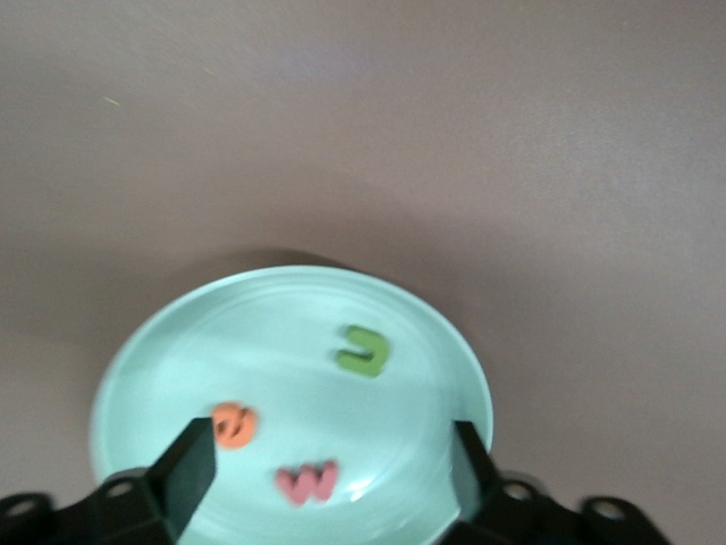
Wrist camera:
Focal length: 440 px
Q: I need to know whether the green plate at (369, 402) is less than 20 centimeters from the hand's fingertips. Reply YES or NO.
A: YES
